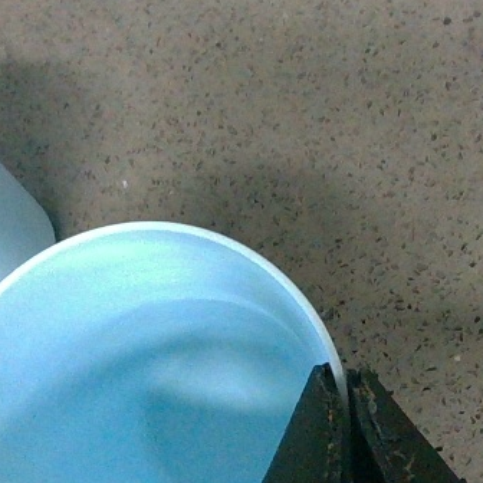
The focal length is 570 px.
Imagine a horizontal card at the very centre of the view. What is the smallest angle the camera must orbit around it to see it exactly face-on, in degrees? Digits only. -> 22
